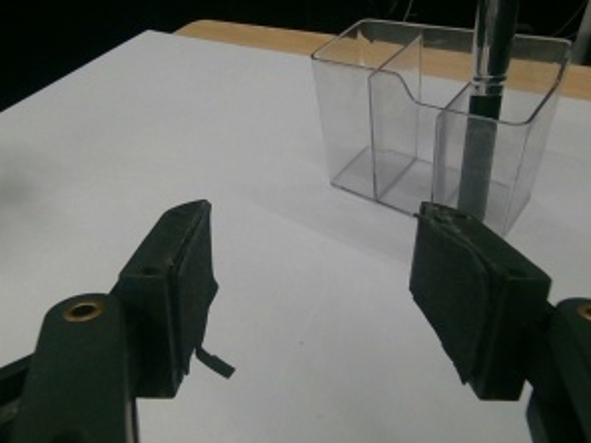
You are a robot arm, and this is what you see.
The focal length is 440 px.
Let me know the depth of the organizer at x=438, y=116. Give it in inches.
9.0
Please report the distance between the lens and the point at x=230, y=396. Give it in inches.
8.8
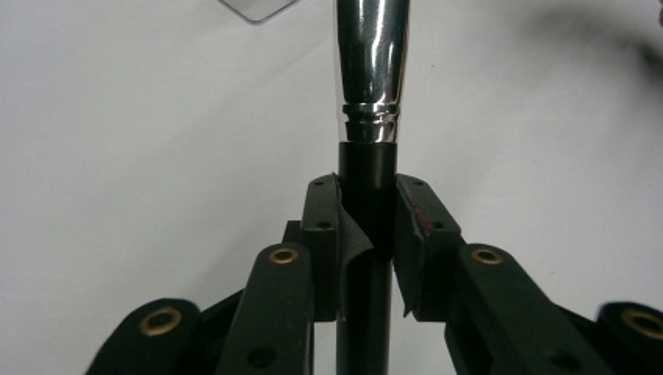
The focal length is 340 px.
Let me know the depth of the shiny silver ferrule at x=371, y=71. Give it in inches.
3.1
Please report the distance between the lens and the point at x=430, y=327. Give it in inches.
6.8
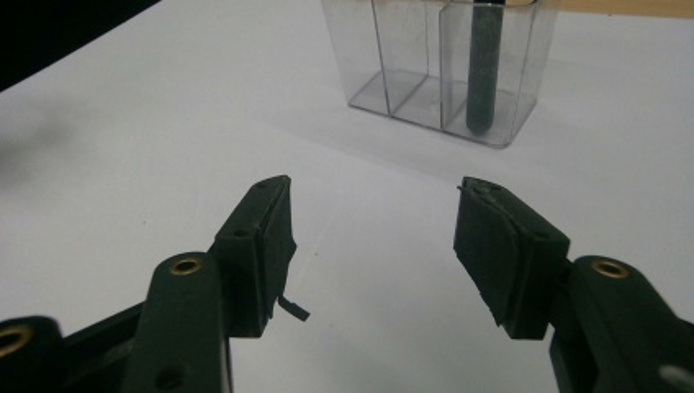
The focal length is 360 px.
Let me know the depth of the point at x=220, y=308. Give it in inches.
2.4
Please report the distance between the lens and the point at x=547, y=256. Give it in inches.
2.8
